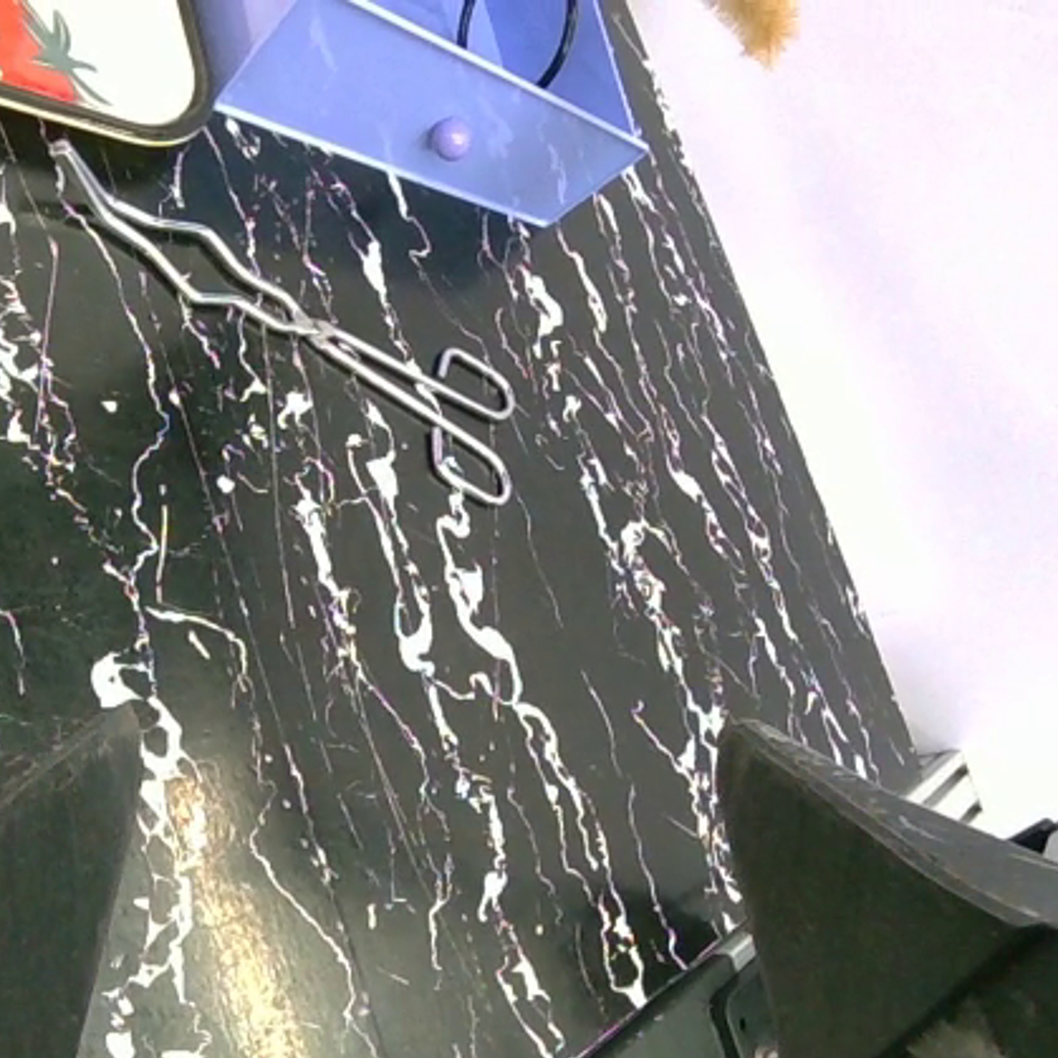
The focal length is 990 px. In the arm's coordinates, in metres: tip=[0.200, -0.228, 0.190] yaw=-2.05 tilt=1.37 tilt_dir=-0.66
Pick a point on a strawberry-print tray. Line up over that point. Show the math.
Strawberry-print tray: at (97, 64)
Going straight down, the gripper lands at: (3, 888)
Offset right in the image ≈ -0.030 m, ignoring height (the point only appears right of the landing spot because of the viewpoint)
Offset up in the image ≈ 0.305 m
Image right, in the arm's axes = (cos(yaw), sin(yaw)) = (cos(-2.05), sin(-2.05)) = (-0.461, -0.887)
Image up, in the arm's axes = (-sin(yaw), cos(yaw)) = (0.887, -0.461)
Move = offset right * image right + offset up * image up = -0.030 * (-0.461, -0.887) + 0.305 * (0.887, -0.461) = (0.284, -0.114) m
Target = tip + move = (0.200, -0.228) + (0.284, -0.114) = (0.484, -0.342) m
Length of the move = sqrt(0.284^2 + (-0.114)^2) = 0.306 m
Lined up before moving (within 0.02 m)? 0.306 >= 0.02, so no
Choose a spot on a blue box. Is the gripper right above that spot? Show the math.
Blue box: at (372, 82)
Going straight down, the gripper lands at: (3, 888)
Offset right in the image ≈ 0.071 m
Offset up in the image ≈ 0.345 m
Image right, in the arm's axes = (cos(yaw), sin(yaw)) = (cos(-2.05), sin(-2.05)) = (-0.461, -0.887)
Image up, in the arm's axes = (-sin(yaw), cos(yaw)) = (0.887, -0.461)
Move = offset right * image right + offset up * image up = 0.071 * (-0.461, -0.887) + 0.345 * (0.887, -0.461) = (0.273, -0.222) m
Target = tip + move = (0.200, -0.228) + (0.273, -0.222) = (0.473, -0.450) m
Length of the move = sqrt(0.273^2 + (-0.222)^2) = 0.352 m
Lined up (within 0.02 m)? 0.352 >= 0.02, so no
